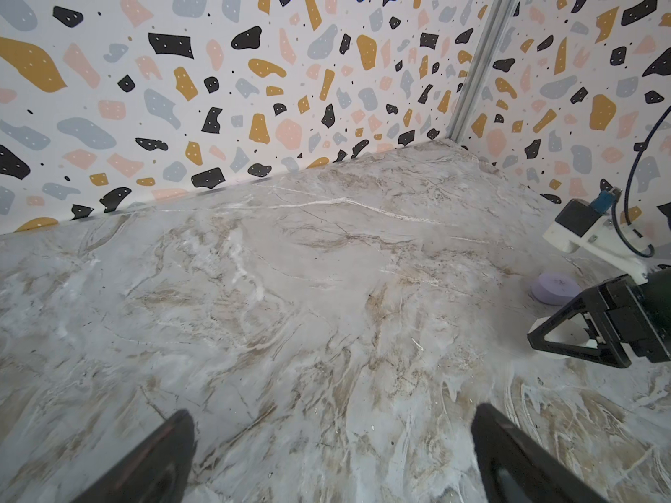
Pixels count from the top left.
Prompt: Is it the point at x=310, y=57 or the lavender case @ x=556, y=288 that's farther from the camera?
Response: Between the point at x=310, y=57 and the lavender case @ x=556, y=288, the one lying at greater depth is the point at x=310, y=57.

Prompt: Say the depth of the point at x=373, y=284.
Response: In camera coordinates, the point at x=373, y=284 has a depth of 0.404 meters.

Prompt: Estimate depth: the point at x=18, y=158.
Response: The distance from the camera to the point at x=18, y=158 is 0.379 meters.

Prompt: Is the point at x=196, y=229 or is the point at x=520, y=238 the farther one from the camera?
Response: In terms of distance to the camera, between the point at x=196, y=229 and the point at x=520, y=238 the larger belongs to the point at x=520, y=238.

